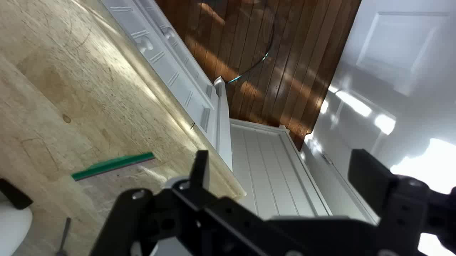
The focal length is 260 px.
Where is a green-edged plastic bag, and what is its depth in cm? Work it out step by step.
Position in the image: (113, 166)
Edges: (71, 176), (152, 153)
Size in pixels = √((152 − 71)² + (176 − 153)²) = 84 px
True size ≈ 16.9 cm
Distance = focal length × true size ÷ size in pixels = 260 × 16.9 ÷ 84 = 52.3 cm
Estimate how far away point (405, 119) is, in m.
0.807
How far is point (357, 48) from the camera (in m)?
1.222
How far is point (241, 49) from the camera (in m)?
1.366
